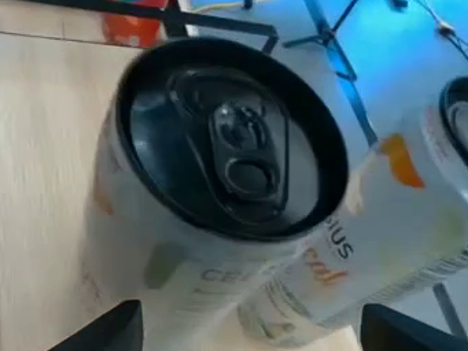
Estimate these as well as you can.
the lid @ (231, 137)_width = 5.3 centimeters
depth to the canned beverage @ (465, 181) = 12.6 centimeters
